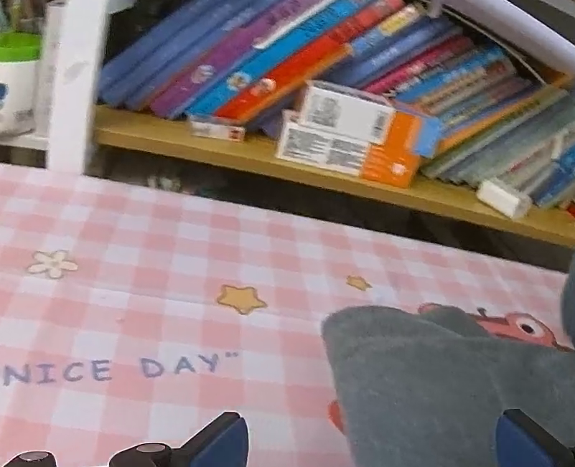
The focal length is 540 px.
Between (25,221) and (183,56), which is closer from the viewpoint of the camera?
(25,221)

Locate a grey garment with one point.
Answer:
(446, 428)

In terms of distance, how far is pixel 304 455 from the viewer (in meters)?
0.264

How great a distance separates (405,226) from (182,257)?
12.28 inches

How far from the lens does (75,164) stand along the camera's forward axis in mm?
483

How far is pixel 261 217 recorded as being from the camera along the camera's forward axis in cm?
49.9

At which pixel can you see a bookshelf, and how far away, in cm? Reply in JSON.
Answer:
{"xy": [301, 176], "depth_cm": 52.8}

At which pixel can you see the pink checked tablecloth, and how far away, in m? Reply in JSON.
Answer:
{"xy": [15, 313], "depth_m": 0.303}

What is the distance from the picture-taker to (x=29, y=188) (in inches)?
17.46

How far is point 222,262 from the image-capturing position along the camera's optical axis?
414 mm

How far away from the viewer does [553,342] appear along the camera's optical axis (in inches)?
16.85

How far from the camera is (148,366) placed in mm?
297

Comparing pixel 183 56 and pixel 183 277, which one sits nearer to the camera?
pixel 183 277

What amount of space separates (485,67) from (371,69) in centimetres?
13.7

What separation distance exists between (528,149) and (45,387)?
57.0 cm

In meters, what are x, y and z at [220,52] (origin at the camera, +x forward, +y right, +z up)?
(0.531, -0.073, 0.187)

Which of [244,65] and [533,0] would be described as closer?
[244,65]

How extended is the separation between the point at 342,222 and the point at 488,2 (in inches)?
11.21

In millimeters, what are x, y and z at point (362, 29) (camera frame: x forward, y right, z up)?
(531, 72, 216)

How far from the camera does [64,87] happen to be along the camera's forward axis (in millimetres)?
448

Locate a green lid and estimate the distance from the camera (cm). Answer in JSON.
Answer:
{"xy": [10, 47], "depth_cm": 48.5}
